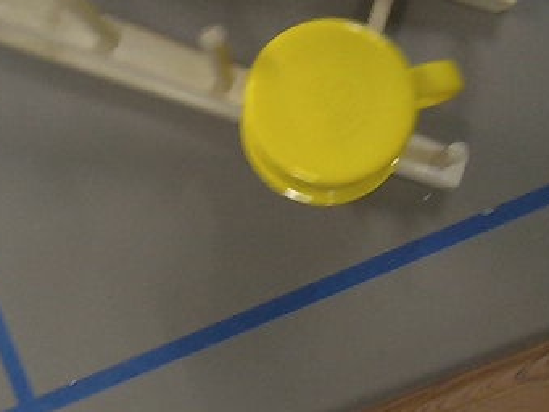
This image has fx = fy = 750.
the depth at the spot at pixel (543,407)?
=> Estimated at 0.379 m.
What distance separates the spot at pixel (39,309) from the camera?
=> Around 0.392 m.
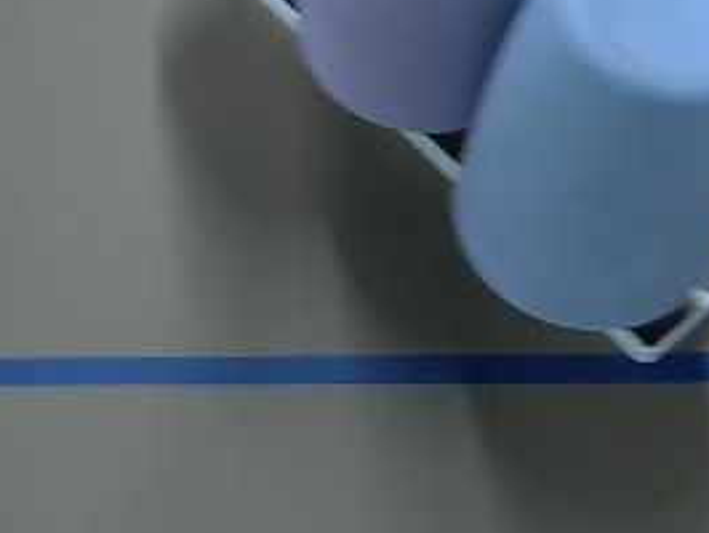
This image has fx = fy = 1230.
the depth at the spot at pixel (689,353)?
=> Estimated at 0.408 m.
What distance separates the spot at pixel (577,441) from the camera?
=> Around 0.402 m.
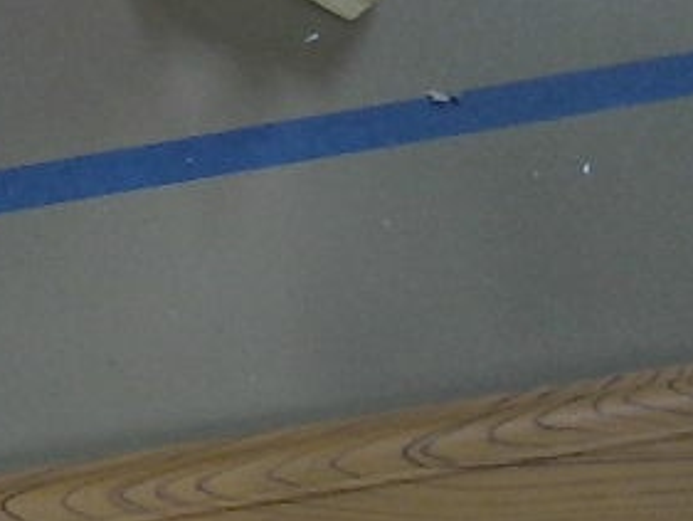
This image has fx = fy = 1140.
the depth at the spot at pixel (492,107)?
=> Estimated at 0.266 m.
What distance separates the spot at pixel (40,381) from the camera?
=> Around 0.238 m.
